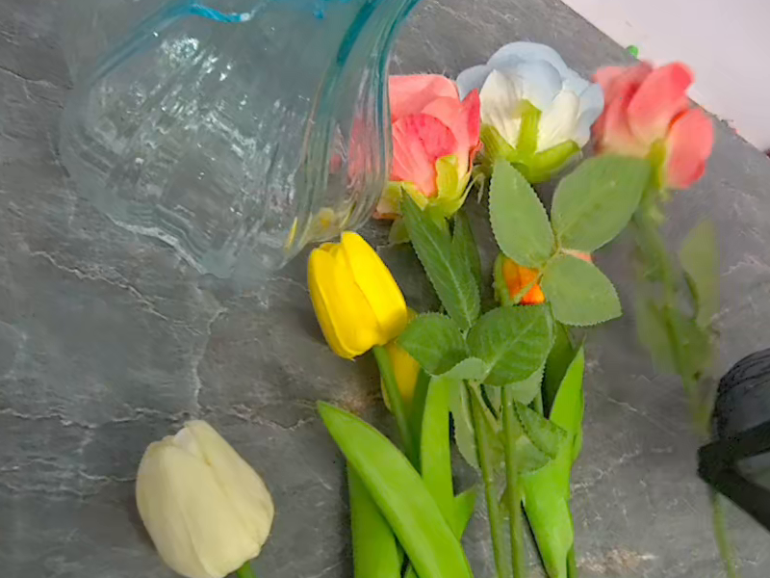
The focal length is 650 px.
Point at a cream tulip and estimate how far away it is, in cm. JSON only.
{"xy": [206, 502], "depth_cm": 19.1}
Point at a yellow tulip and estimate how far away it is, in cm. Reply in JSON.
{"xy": [360, 305], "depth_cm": 24.6}
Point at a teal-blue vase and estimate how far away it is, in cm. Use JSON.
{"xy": [231, 20], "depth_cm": 17.7}
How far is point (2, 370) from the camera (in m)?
0.202
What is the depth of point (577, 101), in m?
0.312
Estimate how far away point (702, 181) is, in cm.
55.9
